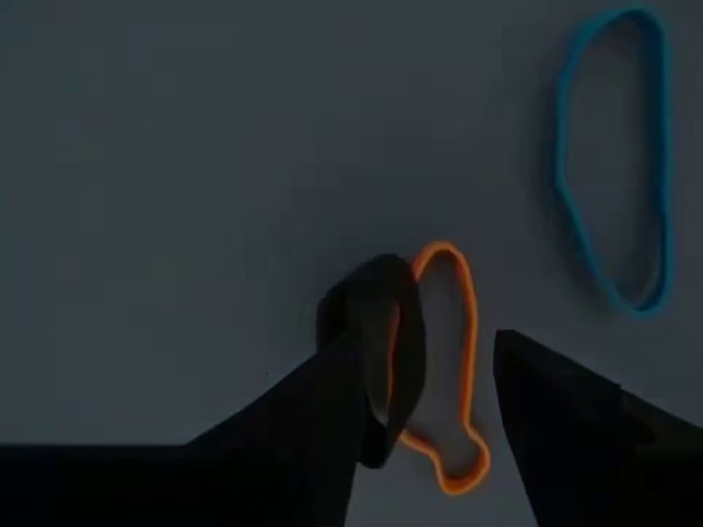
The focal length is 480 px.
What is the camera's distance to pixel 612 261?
4.85 inches

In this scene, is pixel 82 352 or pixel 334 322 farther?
pixel 82 352

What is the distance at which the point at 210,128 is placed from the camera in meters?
0.127

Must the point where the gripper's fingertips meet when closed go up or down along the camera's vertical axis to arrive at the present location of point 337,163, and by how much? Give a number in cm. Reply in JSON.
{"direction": "up", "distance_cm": 4.5}

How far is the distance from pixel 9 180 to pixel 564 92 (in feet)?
0.487

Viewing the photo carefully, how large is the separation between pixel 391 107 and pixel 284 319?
6.5 centimetres

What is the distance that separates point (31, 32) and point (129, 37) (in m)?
0.025

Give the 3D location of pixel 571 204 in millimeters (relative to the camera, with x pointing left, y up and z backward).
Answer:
(-57, 15, -119)

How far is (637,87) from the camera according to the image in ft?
0.368

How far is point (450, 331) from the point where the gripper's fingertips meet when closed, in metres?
0.027

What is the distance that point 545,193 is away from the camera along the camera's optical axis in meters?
0.121

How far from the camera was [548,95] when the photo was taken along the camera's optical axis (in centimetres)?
11.5

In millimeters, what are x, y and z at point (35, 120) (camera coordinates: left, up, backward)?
(83, 38, -131)

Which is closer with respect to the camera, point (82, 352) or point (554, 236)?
point (554, 236)

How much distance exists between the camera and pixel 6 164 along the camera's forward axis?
0.444 ft

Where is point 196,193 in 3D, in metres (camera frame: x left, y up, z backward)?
(0.041, 0.019, -0.132)

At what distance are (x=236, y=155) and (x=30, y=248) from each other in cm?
6.6

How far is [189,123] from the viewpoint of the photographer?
0.127 metres

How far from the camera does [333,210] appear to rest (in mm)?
129

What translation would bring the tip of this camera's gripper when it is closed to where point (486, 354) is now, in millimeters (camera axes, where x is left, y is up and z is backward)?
(-20, -7, -26)

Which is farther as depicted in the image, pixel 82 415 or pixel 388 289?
pixel 82 415

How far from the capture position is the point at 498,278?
0.421 feet

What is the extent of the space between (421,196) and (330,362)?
0.058m

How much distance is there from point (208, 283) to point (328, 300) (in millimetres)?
36

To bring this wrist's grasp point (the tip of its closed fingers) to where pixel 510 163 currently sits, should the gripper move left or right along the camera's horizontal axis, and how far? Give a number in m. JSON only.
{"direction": "right", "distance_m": 0.022}
